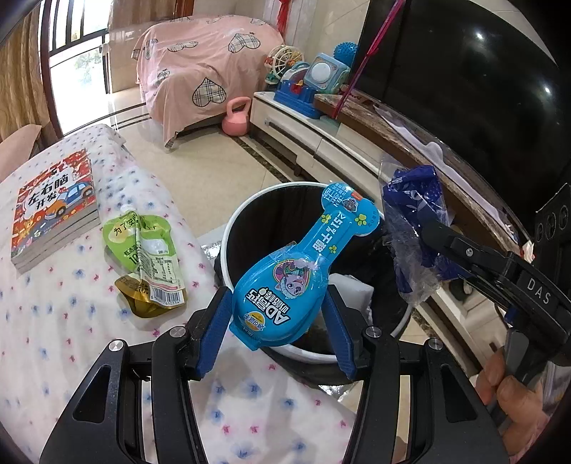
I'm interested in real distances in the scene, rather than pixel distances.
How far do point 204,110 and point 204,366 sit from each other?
1333 mm

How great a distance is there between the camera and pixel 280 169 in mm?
1140

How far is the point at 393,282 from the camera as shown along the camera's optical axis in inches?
8.45

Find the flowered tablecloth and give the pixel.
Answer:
(71, 321)

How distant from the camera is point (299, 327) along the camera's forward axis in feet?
0.337

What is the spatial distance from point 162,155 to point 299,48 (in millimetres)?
1063

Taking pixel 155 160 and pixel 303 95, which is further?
pixel 155 160

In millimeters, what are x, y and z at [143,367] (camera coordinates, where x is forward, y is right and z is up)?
(60, -49, -50)

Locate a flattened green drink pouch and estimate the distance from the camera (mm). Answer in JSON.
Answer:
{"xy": [150, 257], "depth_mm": 179}

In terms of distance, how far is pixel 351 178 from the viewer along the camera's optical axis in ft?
2.735

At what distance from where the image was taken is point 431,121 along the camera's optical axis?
2.004 feet

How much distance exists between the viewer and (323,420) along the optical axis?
0.128 meters

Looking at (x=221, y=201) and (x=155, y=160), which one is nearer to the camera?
(x=221, y=201)

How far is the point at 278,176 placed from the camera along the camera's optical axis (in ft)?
3.582

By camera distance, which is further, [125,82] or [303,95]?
[125,82]

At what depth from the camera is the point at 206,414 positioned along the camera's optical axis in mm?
122

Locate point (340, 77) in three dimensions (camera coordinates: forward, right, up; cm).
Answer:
(83.6, 32.5, 76.0)

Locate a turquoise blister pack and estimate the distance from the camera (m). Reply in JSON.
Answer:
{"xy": [296, 271], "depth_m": 0.105}

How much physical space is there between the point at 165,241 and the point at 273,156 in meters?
1.101

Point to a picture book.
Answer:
[54,210]
